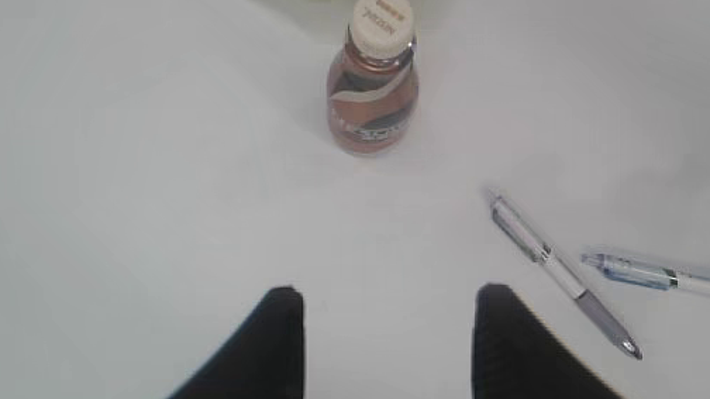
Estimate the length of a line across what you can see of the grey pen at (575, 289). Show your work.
True size ≈ 13.9 cm
Opposite edges: (491, 202), (641, 357)
Apparent size = √((641 − 491)² + (357 − 202)²) = 216 px
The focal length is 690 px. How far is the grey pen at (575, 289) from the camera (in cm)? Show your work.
Depth = focal length × true size ÷ apparent size = 690 × 13.9 ÷ 216 = 44.4 cm
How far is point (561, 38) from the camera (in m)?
0.52
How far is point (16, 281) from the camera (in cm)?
45.1
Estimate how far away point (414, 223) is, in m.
0.47
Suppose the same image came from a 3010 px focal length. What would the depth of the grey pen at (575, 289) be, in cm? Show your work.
Depth = focal length × true size ÷ apparent size = 3010 × 13.9 ÷ 216 = 193.7 cm
